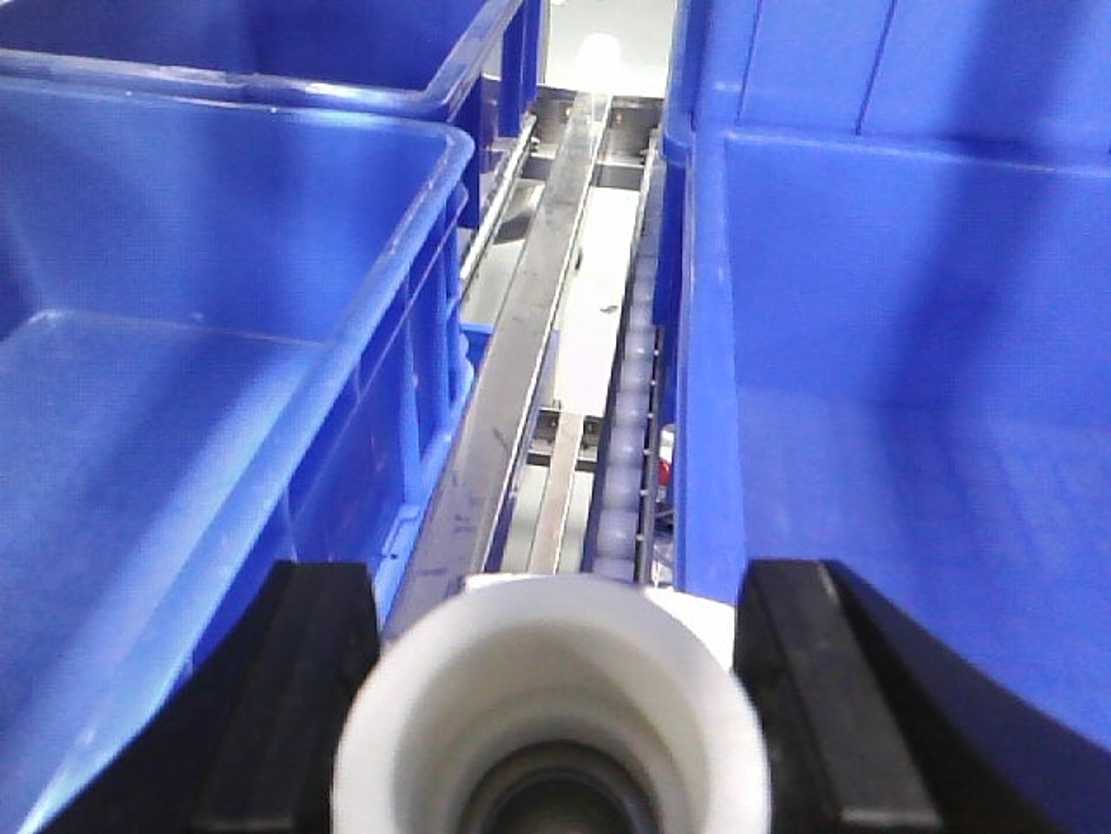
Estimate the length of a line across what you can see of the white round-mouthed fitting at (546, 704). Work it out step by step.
Physical size ≈ 4.0 cm
Endpoints: (354, 704), (749, 704)
Apparent size = 749 - 354 = 395 px
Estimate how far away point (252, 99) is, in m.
0.514
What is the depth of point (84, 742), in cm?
20.6
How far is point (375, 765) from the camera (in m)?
0.083
